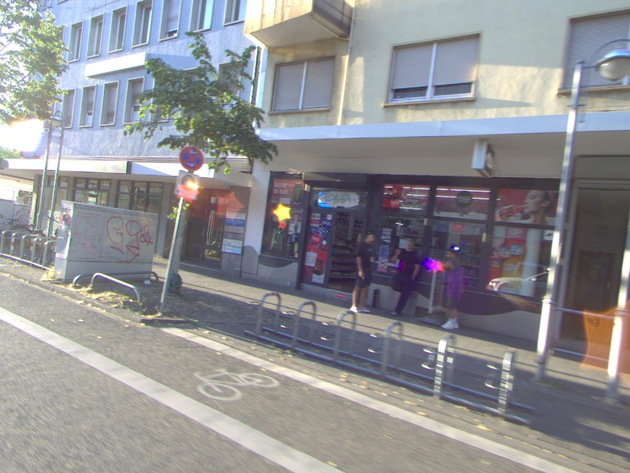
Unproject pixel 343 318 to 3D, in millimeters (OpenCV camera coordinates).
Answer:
(585, 1628, 8220)

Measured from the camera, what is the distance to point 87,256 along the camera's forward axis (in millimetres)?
9083

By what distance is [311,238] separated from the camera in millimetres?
11282

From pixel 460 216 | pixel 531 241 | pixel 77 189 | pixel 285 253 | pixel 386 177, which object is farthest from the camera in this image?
pixel 77 189

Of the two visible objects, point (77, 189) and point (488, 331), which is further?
point (77, 189)

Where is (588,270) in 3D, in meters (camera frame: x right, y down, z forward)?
(8.76, 1.04, 12.24)

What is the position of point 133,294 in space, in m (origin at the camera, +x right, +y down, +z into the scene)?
(-3.42, 1.06, 7.72)

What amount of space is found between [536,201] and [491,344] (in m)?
3.02

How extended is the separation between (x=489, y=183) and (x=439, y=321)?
3.13 m

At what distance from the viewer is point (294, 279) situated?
37.8ft

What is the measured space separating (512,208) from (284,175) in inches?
252

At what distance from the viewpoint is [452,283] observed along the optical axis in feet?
27.3

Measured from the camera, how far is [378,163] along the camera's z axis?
33.6 ft

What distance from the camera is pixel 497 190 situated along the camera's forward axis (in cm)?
850

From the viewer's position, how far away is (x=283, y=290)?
11.1 meters

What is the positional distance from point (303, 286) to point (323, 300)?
1262 millimetres

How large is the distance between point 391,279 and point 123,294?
585cm

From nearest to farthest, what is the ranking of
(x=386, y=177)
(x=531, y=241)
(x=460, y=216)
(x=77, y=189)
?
1. (x=531, y=241)
2. (x=460, y=216)
3. (x=386, y=177)
4. (x=77, y=189)

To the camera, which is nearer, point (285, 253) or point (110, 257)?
point (110, 257)

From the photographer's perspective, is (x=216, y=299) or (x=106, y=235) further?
(x=106, y=235)

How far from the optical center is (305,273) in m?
11.3

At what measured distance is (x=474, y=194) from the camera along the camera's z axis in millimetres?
8786

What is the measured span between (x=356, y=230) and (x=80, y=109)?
44.8ft
